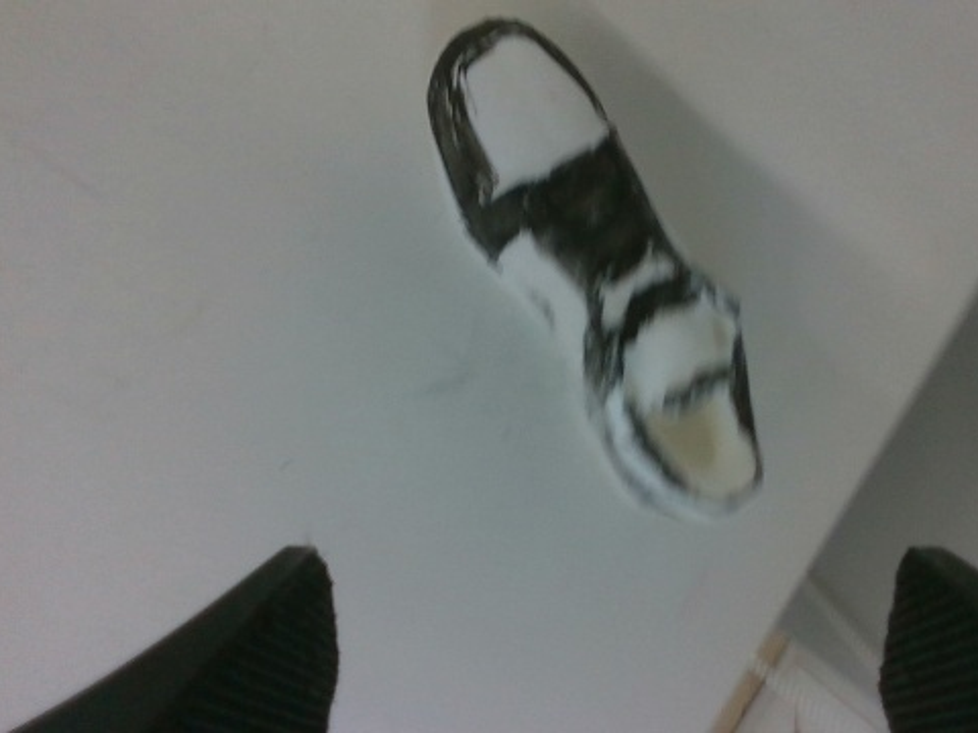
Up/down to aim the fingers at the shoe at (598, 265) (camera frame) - up
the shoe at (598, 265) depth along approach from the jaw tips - 14.0 centimetres
